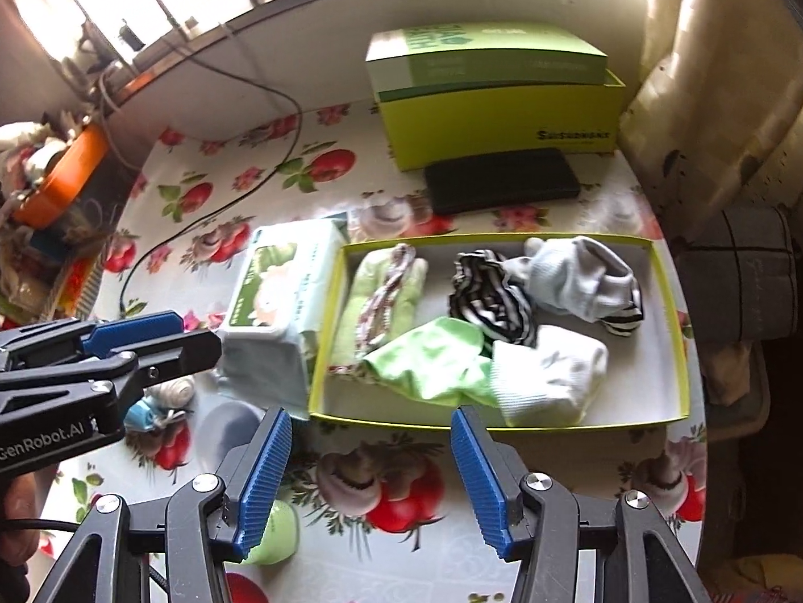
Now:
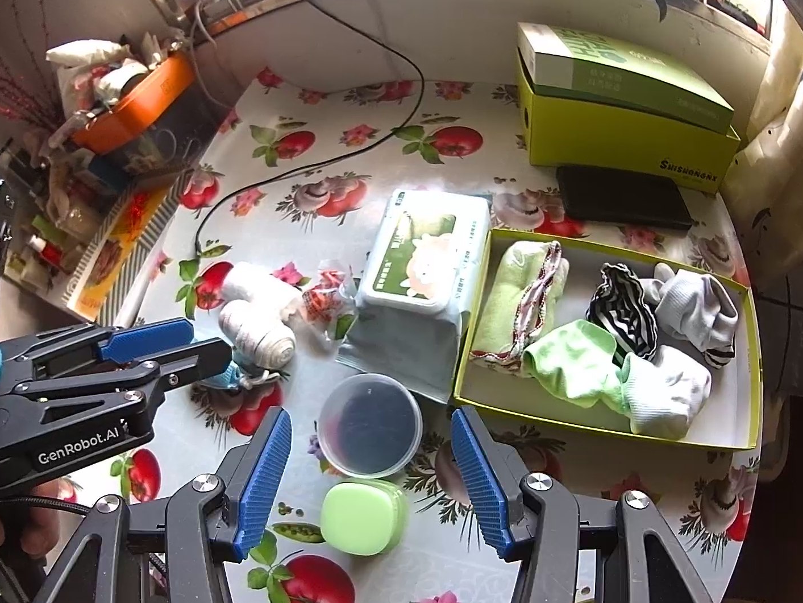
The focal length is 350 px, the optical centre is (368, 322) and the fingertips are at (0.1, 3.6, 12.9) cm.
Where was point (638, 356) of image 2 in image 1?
[509, 342]
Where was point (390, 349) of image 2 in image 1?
[257, 376]
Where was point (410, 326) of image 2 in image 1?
[265, 353]
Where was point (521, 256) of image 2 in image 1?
[370, 266]
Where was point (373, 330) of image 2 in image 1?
[242, 361]
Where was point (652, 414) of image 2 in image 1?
[525, 404]
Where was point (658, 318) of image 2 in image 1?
[531, 297]
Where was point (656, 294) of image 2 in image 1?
[523, 272]
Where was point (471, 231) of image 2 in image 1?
[313, 254]
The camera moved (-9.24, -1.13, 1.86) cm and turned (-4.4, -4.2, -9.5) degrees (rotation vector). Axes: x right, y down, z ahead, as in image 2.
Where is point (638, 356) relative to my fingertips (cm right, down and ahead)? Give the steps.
Match in image 1: (509, 342)
Lens distortion: too large to triangulate
Depth ≈ 21.1 cm
Right of the camera ≈ 20.9 cm
Down from the camera ≈ 2.6 cm
Offset = (right, down, depth) − fingertips = (20.9, 2.6, 21.1) − (0.1, 3.6, 12.9) = (20.8, -1.0, 8.2) cm
Is that point where the fingertips would close? no
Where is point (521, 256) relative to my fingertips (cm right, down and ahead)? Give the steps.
Match in image 1: (370, 266)
Lens distortion: too large to triangulate
Depth ≈ 26.3 cm
Right of the camera ≈ 12.5 cm
Down from the camera ≈ -5.4 cm
Offset = (right, down, depth) − fingertips = (12.5, -5.4, 26.3) − (0.1, 3.6, 12.9) = (12.4, -9.0, 13.4) cm
Is that point where the fingertips would close? no
